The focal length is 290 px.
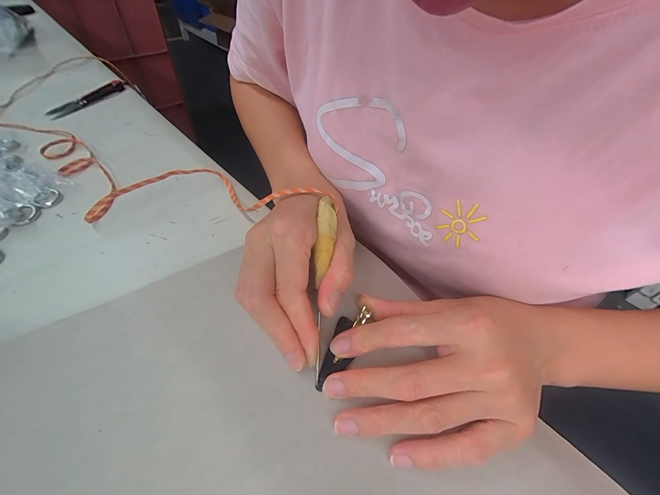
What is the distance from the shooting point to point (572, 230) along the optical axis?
15.6cm

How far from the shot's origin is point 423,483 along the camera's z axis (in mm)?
156

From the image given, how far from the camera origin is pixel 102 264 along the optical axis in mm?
237

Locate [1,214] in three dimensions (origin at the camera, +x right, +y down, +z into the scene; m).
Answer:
(-0.271, -0.027, 0.240)

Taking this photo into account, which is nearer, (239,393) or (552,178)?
(552,178)

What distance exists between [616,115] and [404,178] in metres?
0.11

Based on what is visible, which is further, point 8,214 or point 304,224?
point 8,214

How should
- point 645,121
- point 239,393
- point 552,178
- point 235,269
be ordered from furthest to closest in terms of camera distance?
point 235,269 > point 239,393 > point 552,178 > point 645,121

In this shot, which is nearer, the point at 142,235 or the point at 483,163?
the point at 483,163

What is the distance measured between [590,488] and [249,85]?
42.4 cm

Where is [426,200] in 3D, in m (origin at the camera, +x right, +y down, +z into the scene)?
(0.067, -0.033, 0.205)

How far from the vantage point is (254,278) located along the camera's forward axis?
176 millimetres

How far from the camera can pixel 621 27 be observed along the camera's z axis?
4.75 inches

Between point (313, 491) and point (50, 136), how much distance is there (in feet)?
1.42

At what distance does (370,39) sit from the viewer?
0.599ft

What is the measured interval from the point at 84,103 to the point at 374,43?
1.420 ft

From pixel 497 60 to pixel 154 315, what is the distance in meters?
0.26

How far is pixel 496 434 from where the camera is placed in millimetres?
154

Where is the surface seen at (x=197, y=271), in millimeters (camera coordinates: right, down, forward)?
(-106, 19, 234)

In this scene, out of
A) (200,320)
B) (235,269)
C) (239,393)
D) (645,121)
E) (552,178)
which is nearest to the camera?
(645,121)

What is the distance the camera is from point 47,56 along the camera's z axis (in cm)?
54.4

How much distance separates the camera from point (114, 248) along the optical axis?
0.808 feet

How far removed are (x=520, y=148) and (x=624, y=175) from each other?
0.151 ft
